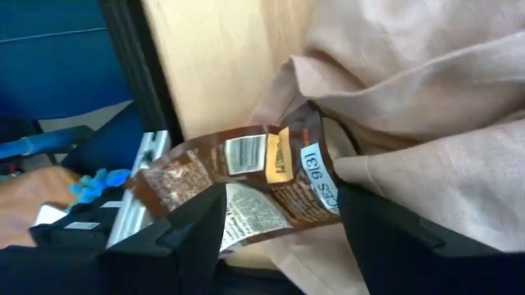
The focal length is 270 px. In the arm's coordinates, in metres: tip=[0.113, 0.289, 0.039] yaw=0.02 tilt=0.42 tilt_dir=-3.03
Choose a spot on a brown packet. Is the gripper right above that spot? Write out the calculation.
Brown packet: pixel (246, 184)
Spot straight below the gripper: (303, 172)
Offset right in the image ≈ -0.030 m
Offset up in the image ≈ -0.013 m
Image right, in the arm's axes = (cos(yaw), sin(yaw)) = (cos(0.02), sin(0.02)) = (1.000, 0.020)
Image up, in the arm's axes = (-sin(yaw), cos(yaw)) = (-0.020, 1.000)
Move = offset right × image right + offset up × image up = -0.030 × (1.000, 0.020) + (-0.013) × (-0.020, 1.000) = (-0.030, -0.014) m
Target = tip + move = (0.113, 0.289) + (-0.030, -0.014) = (0.083, 0.275) m
Length of the move = √((-0.030)² + (-0.014)²) = 0.033 m
Lined up (within 0.02 m)? 0.033 ≥ 0.02, so no
